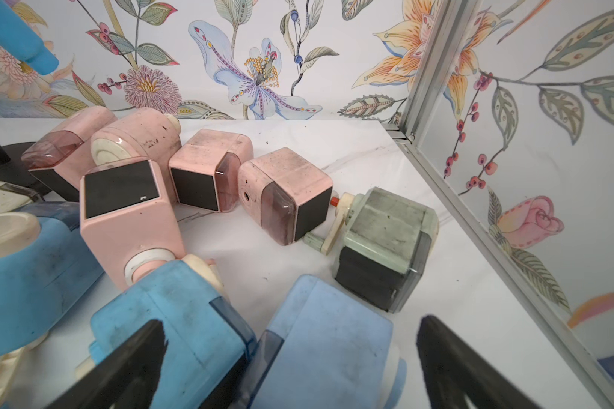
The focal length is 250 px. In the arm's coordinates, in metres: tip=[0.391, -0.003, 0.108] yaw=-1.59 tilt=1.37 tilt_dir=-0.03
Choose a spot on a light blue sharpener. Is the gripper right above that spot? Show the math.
Light blue sharpener: at (321, 353)
Going straight down, the gripper lands at: (284, 379)
Error right in the picture: about 0.019 m
Error up in the picture: about 0.011 m
Picture right, in the arm's axes = (cos(yaw), sin(yaw)) = (cos(-1.59), sin(-1.59)) = (-0.019, -1.000)
Picture up, in the arm's axes = (-sin(yaw), cos(yaw)) = (1.000, -0.019)
Move = error right * picture right + error up * picture up = 0.019 * (-0.019, -1.000) + 0.011 * (1.000, -0.019) = (0.011, -0.019) m
New position = tip + move = (0.391, -0.003) + (0.011, -0.019) = (0.402, -0.022) m
Length of the move = sqrt(0.011^2 + (-0.019)^2) = 0.022 m
Lined up (within 0.02 m)? 0.022 >= 0.02, so no
